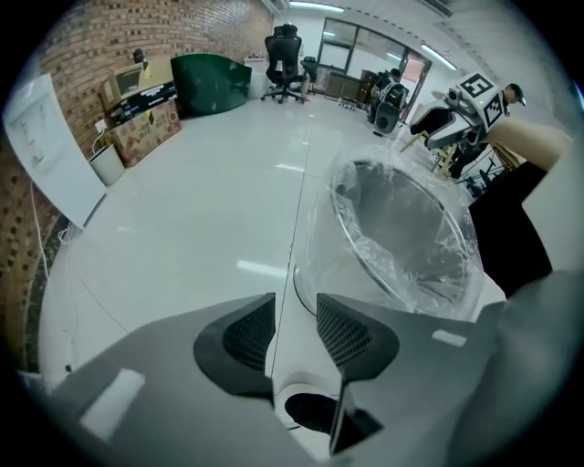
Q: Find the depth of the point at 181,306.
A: It's about 28.9 cm away.
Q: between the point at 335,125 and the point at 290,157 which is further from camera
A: The point at 335,125 lies farther out.
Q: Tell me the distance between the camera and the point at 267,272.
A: The depth is 38.2 cm.
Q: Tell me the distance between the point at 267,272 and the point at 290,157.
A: It comes to 64.1 cm.
